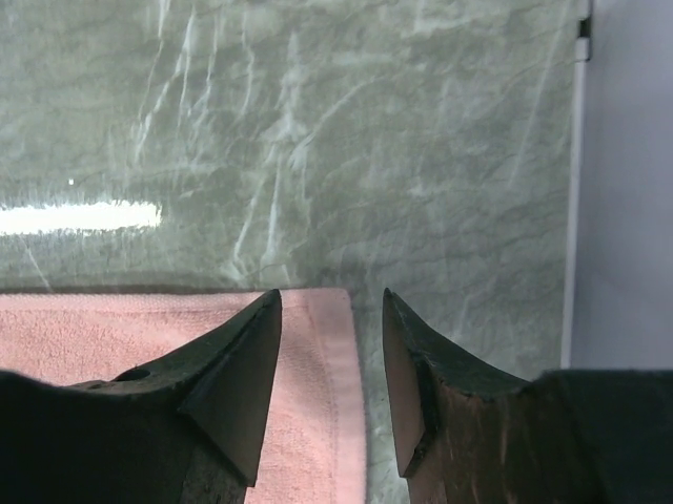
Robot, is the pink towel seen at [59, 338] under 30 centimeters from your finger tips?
Yes.
